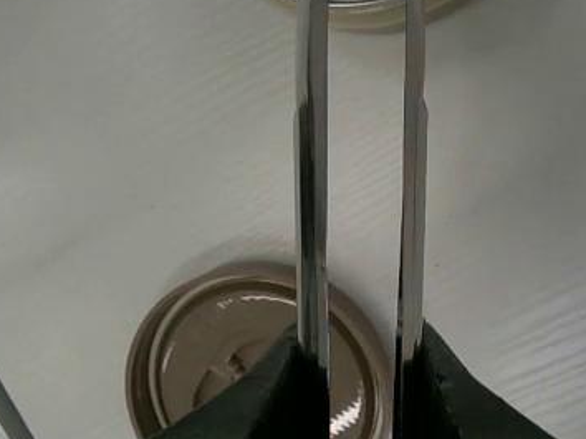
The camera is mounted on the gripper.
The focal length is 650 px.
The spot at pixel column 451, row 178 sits 25.0cm from the camera.
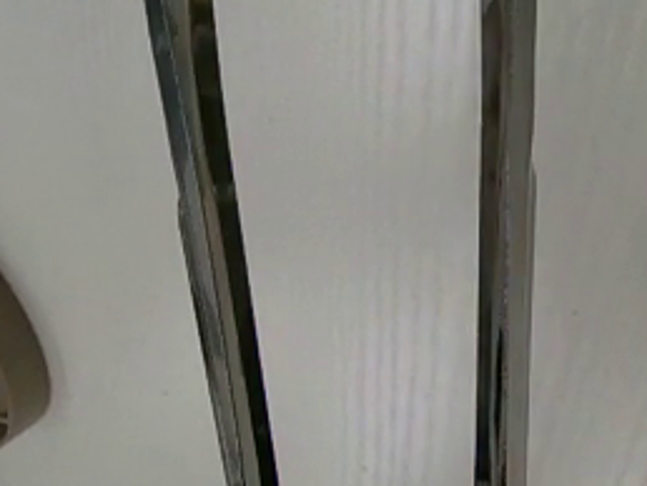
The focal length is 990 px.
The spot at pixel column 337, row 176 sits 23.7cm from the camera.
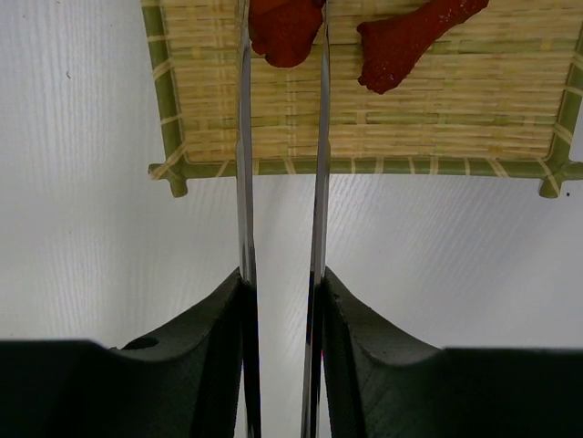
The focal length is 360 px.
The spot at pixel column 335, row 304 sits 9.9cm from the camera.
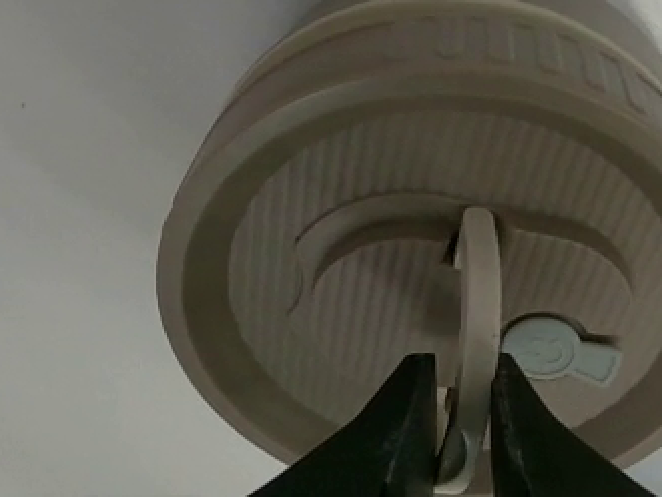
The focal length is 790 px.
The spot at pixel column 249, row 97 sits 14.8cm from the camera.
